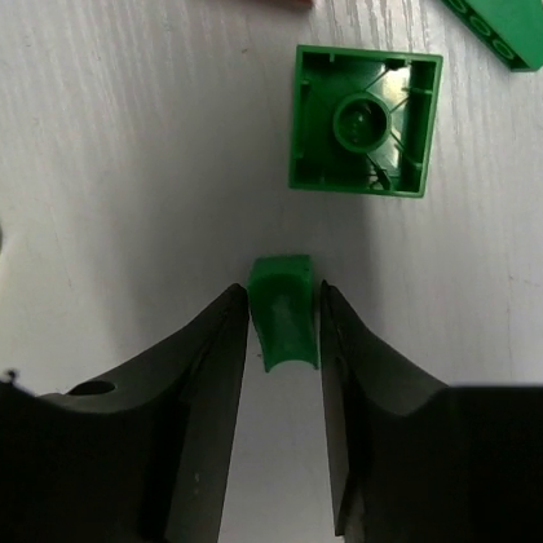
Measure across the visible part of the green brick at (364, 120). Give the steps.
Actual size ≈ 3.1 cm
Edges: (359, 192), (370, 50)
Size in pixels = √((370 − 359)² + (192 − 50)²) = 142 px
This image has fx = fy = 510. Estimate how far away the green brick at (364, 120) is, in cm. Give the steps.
Depth = focal length × actual size / size in pixels = 510 × 3.1 / 142 = 11.1 cm
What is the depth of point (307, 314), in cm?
13.8
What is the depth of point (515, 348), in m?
0.154
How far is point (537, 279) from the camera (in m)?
0.147
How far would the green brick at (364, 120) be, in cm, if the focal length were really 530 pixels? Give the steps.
Depth = focal length × actual size / size in pixels = 530 × 3.1 / 142 = 11.6 cm
